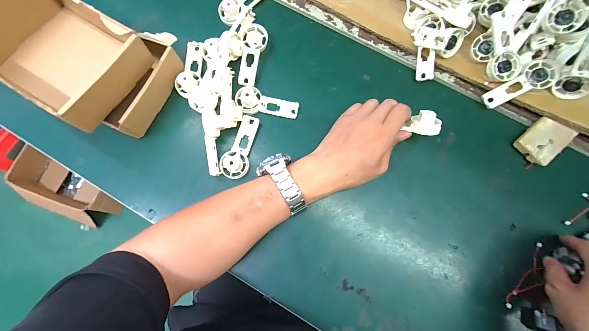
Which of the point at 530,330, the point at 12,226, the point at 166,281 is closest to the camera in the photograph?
the point at 166,281

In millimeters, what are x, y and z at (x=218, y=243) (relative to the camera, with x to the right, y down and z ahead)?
(-88, 90, 297)

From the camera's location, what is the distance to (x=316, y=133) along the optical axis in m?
0.373

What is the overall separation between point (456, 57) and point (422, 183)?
20.1 centimetres

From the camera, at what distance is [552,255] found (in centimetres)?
34.4

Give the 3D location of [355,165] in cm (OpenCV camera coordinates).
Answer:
(7.7, 0.0, 32.1)

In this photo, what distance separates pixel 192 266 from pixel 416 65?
41.9 centimetres

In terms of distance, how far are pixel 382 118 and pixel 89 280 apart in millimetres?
355

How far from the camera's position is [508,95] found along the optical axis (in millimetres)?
368

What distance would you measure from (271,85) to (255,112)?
54 mm

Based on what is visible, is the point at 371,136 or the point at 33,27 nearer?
the point at 371,136

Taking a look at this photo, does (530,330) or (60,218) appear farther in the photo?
(60,218)

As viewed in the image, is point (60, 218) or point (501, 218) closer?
point (501, 218)

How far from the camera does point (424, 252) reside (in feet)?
1.137

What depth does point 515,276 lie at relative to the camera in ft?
1.130

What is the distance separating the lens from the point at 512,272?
34.5 centimetres

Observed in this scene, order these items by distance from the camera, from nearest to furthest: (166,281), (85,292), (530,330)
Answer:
(85,292)
(166,281)
(530,330)

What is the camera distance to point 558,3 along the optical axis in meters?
0.327

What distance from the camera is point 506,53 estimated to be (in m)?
0.361

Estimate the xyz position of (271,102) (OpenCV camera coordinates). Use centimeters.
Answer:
(-3.5, -9.5, 39.0)

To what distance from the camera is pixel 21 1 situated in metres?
0.322

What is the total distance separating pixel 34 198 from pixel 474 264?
1.412 metres

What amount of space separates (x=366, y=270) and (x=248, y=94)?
0.293m
